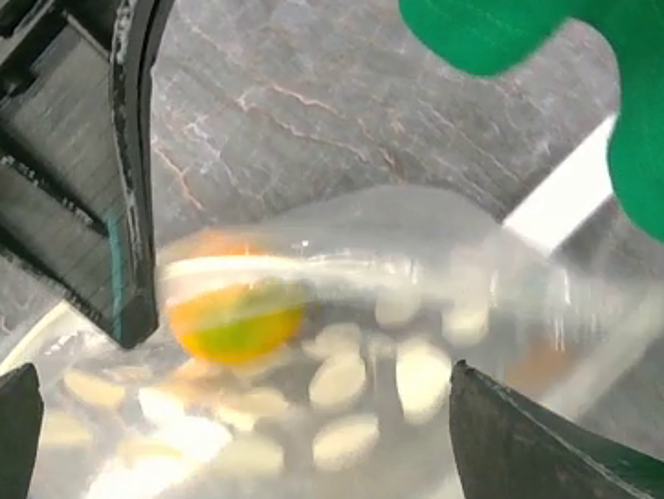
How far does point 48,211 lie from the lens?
0.193 metres

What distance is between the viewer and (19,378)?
0.130 m

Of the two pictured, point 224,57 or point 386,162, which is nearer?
point 386,162

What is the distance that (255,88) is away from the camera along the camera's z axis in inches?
18.83

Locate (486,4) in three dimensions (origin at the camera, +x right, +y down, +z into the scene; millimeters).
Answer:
(33, -53, 161)

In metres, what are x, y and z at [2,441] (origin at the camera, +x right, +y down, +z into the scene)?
(-0.057, 0.033, 0.118)

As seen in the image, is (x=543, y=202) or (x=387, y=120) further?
(x=387, y=120)

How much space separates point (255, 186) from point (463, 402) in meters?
0.328

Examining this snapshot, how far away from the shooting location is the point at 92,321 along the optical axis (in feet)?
0.666

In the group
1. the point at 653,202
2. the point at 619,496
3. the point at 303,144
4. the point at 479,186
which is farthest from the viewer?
the point at 303,144

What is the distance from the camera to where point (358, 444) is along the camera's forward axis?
0.387 metres

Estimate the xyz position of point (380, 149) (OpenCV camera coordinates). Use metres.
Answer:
(0.028, -0.060, 0.447)

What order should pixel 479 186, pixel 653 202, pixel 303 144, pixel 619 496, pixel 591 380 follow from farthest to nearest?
pixel 303 144
pixel 479 186
pixel 591 380
pixel 653 202
pixel 619 496

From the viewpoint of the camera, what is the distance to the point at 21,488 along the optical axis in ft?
0.417

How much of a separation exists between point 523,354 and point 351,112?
7.12 inches

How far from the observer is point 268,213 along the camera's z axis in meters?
0.447

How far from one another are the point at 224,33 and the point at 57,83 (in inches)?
13.04

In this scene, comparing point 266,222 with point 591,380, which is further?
point 266,222

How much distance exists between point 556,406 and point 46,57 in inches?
11.96

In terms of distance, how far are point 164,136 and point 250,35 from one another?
91mm

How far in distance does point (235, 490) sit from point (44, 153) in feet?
0.854

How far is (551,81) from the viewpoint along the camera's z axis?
439 mm

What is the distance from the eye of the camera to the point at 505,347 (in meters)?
0.393
